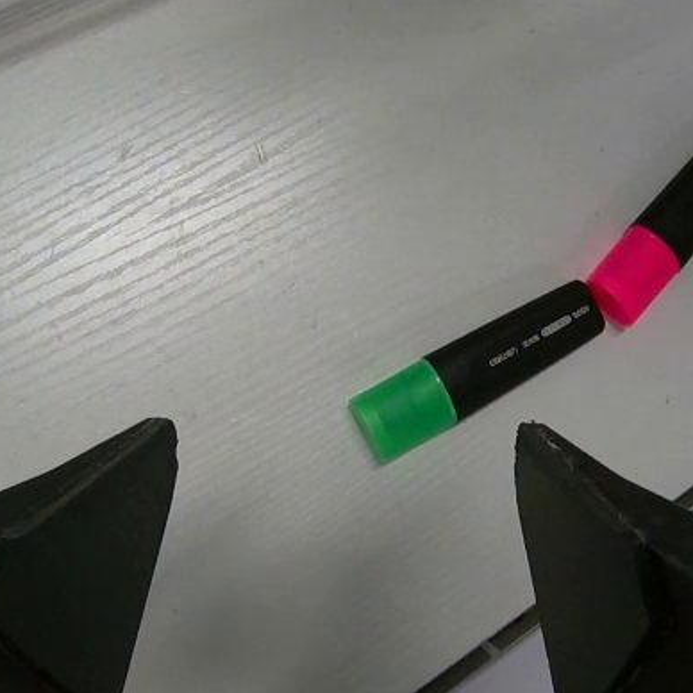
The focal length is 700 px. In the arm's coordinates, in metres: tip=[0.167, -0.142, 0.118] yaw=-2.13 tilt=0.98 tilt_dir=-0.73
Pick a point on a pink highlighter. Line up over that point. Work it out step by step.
Pink highlighter: pixel (659, 243)
Going straight down, the gripper lands at: (280, 425)
Error right in the picture ≈ 0.146 m
Error up in the picture ≈ 0.072 m
Picture right, in the arm's axes = (cos(yaw), sin(yaw)) = (cos(-2.13), sin(-2.13)) = (-0.531, -0.848)
Picture up, in the arm's axes = (-sin(yaw), cos(yaw)) = (0.848, -0.531)
Move = error right · picture right + error up · picture up = 0.146 · (-0.531, -0.848) + 0.072 · (0.848, -0.531) = (-0.016, -0.162) m
New position = tip + move = (0.167, -0.142) + (-0.016, -0.162) = (0.151, -0.304) m
Length of the move = √((-0.016)² + (-0.162)²) = 0.163 m
Lined up to begin with (within 0.02 m)? 0.163 ≥ 0.02, so no
